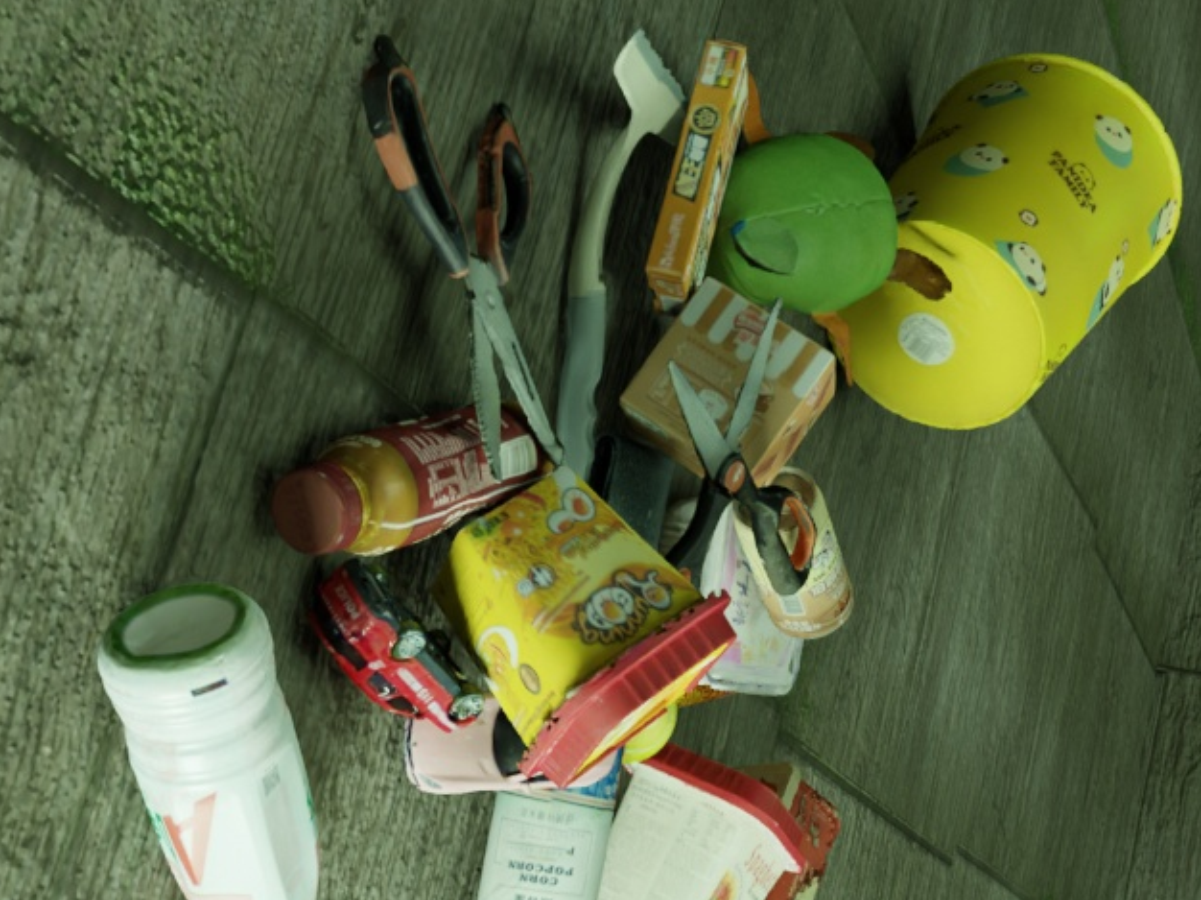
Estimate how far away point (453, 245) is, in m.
0.855
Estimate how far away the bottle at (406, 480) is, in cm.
84.5
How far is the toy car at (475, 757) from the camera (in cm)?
93.0
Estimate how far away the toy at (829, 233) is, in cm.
119.5
